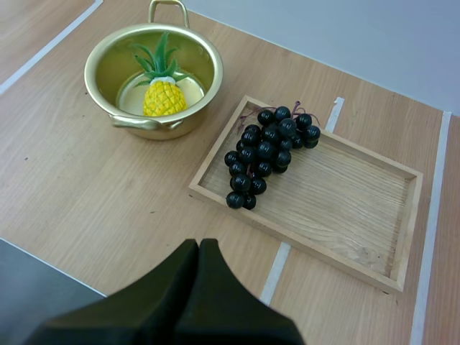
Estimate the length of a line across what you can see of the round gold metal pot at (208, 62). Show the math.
Actual size: about 16.0 cm
Opposite edges: (120, 29), (196, 126)
Apparent size = sqrt((196 - 120)^2 + (126 - 29)^2) = 123 px
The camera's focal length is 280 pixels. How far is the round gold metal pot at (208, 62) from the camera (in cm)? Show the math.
Distance = focal length * actual size / apparent size = 280 * 16.0 / 123 = 36.4 cm
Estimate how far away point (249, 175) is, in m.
0.33
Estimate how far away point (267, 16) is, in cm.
47.6
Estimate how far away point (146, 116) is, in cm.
31.1
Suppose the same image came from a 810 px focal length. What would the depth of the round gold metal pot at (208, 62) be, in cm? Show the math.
Distance = focal length * actual size / apparent size = 810 * 16.0 / 123 = 105.4 cm
